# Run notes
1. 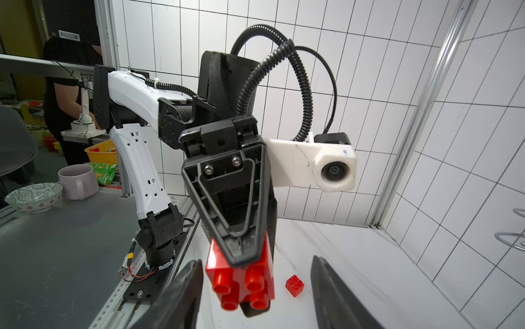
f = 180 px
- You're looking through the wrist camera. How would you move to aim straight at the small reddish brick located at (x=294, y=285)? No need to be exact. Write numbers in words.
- Right ten centimetres, down thirty-seven centimetres
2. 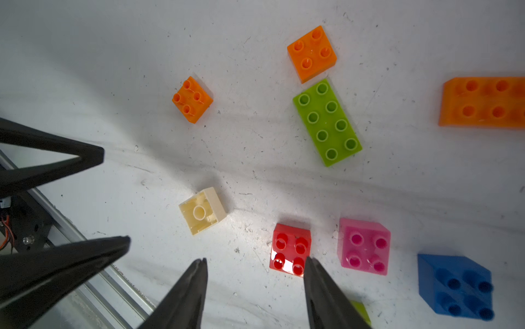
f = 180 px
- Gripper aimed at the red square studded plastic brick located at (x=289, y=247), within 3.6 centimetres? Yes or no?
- No
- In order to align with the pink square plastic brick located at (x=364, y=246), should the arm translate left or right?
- Right
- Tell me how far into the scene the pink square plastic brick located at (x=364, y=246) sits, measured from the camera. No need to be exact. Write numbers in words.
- Fourteen centimetres
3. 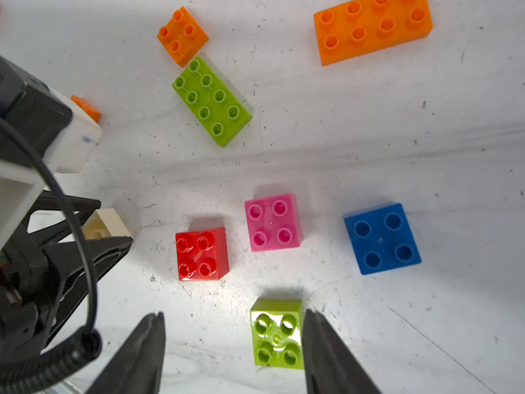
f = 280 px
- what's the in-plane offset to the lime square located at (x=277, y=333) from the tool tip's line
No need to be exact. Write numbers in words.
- Right three centimetres, down seven centimetres
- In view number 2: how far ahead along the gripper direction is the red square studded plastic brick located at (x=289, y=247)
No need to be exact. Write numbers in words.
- Five centimetres
